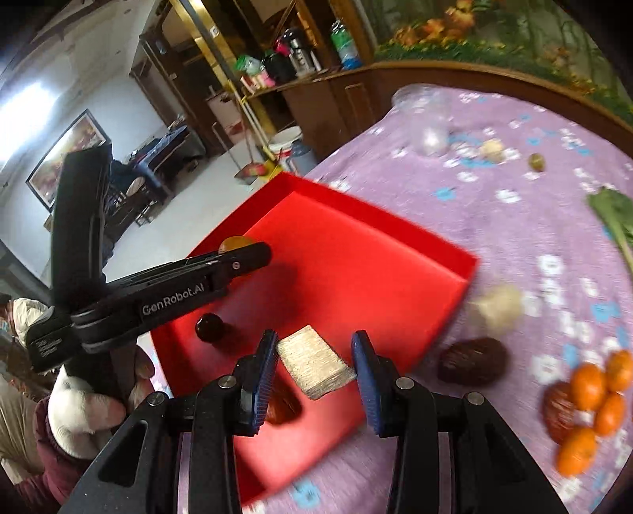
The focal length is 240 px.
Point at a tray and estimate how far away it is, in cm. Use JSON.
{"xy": [379, 225], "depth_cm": 20.7}
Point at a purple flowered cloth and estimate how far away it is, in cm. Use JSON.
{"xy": [494, 221], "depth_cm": 18.2}
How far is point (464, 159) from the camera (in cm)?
24.1
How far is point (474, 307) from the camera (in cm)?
13.1
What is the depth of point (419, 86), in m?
0.227
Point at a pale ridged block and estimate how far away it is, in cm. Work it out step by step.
Location: (314, 363)
Opposite edges: (290, 377), (333, 350)
Span in pixels = √((333 - 290)² + (377 - 350)²) = 51 px
True span ≈ 2.3 cm
Depth = focal length · true span / span in pixels = 240 · 2.3 / 51 = 10.8 cm
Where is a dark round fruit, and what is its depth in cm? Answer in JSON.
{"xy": [209, 327], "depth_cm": 19.9}
